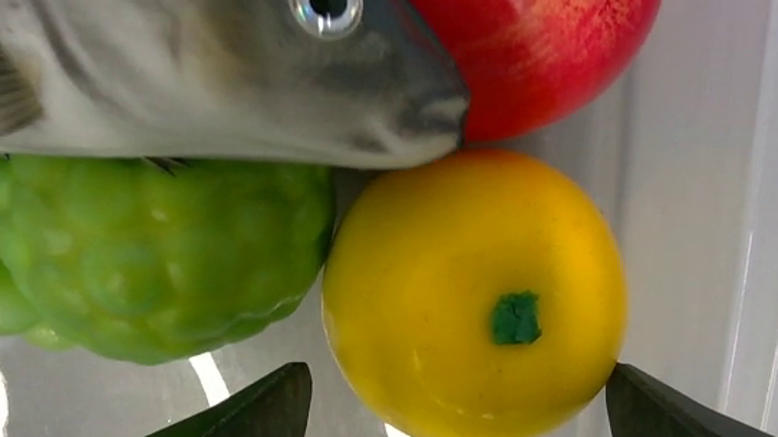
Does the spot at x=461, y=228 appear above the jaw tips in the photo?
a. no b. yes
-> b. yes
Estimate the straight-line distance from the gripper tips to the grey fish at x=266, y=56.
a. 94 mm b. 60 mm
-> a. 94 mm
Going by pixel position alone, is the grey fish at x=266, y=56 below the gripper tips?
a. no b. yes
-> a. no
